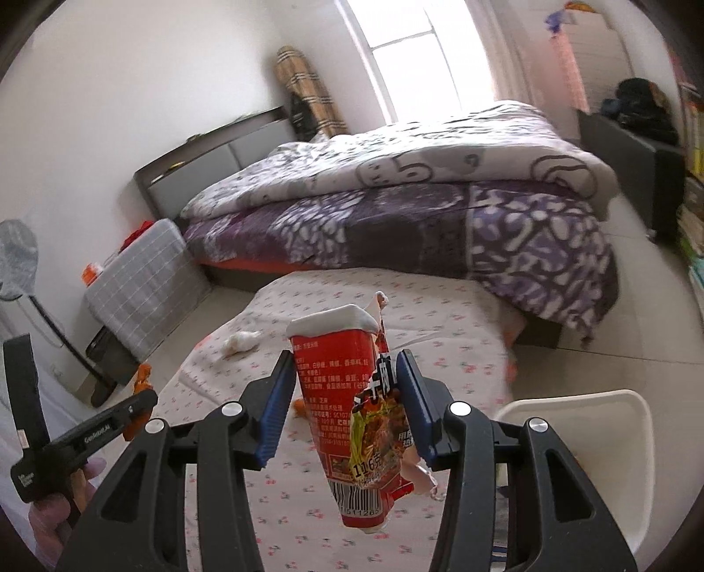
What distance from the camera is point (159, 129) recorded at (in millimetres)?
1354

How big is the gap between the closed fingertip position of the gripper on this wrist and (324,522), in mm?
230

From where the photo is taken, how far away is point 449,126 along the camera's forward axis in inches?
39.19

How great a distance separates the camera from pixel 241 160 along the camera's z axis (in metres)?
1.818

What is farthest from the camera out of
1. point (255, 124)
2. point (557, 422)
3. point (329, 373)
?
point (255, 124)

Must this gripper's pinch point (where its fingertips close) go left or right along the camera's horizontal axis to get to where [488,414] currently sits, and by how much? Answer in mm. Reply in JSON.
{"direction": "right", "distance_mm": 155}

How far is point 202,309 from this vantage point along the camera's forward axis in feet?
4.368

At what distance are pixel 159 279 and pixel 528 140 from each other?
63.19 inches

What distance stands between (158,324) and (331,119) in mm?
2375

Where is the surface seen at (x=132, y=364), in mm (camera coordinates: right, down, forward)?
(-1161, 395, 1093)

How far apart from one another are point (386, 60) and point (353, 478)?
2.832 metres

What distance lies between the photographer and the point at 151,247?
3.755 ft

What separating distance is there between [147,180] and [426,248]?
5.943ft

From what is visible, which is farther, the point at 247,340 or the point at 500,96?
the point at 500,96

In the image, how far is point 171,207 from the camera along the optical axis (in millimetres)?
1456

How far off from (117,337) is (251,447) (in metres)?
1.520

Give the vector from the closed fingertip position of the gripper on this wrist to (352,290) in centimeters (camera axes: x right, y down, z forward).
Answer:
(1.0, -3.9, 37.5)

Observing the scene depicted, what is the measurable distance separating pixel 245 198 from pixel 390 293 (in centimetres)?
90.0

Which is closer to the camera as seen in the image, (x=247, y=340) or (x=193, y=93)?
(x=247, y=340)

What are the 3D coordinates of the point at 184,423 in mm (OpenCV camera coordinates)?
(-298, 241, 390)

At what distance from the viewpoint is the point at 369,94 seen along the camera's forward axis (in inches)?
82.95

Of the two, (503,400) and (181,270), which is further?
(181,270)

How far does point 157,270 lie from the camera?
46.56 inches

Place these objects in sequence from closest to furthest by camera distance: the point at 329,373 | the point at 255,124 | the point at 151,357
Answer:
the point at 329,373 → the point at 151,357 → the point at 255,124

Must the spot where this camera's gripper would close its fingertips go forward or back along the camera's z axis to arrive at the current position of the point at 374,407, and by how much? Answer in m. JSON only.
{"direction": "back", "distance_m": 0.037}

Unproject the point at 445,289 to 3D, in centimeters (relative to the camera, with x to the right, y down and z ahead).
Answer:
(16.3, -0.4, 43.1)

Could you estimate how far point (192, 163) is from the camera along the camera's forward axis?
4.996 ft
